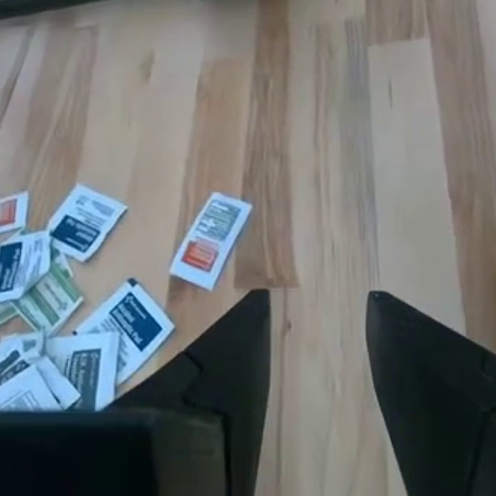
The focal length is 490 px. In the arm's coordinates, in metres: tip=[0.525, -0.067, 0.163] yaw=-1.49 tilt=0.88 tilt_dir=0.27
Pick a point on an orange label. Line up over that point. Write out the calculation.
Orange label: pixel (200, 254)
Going straight down, the gripper lands at: (367, 413)
Gap right in the picture ≈ -0.096 m
Gap up in the picture ≈ 0.098 m
Picture right, in the arm's axes = (cos(yaw), sin(yaw)) = (cos(-1.49), sin(-1.49)) = (0.081, -0.997)
Picture up, in the arm's axes = (-sin(yaw), cos(yaw)) = (0.997, 0.081)
Move = gap right × picture right + gap up × picture up = -0.096 × (0.081, -0.997) + 0.098 × (0.997, 0.081) = (0.090, 0.104) m
Goal = tip + move = (0.525, -0.067) + (0.090, 0.104) = (0.615, 0.037) m
Length of the move = √(0.090² + 0.104²) = 0.138 m
Lined up before the move (within 0.02 m)? 0.138 ≥ 0.02, so no
